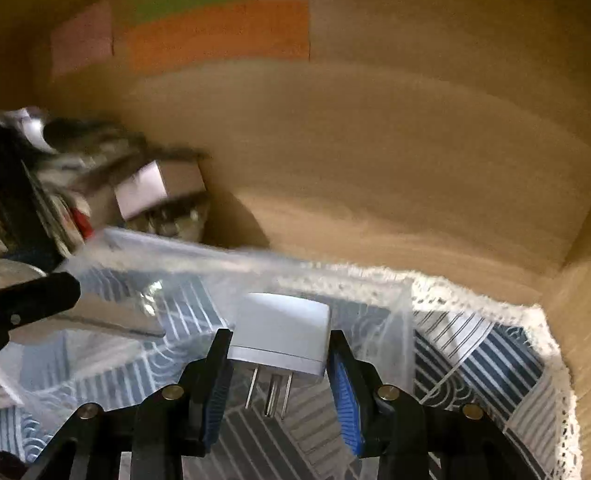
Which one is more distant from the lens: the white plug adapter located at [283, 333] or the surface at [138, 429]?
The white plug adapter located at [283, 333].

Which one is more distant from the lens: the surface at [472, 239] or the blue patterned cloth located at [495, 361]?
The surface at [472, 239].

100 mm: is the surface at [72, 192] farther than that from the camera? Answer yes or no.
Yes.

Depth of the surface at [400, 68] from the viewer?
197 mm.

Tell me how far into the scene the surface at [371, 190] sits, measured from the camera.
270 mm.

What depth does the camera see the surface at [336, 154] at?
261 mm.

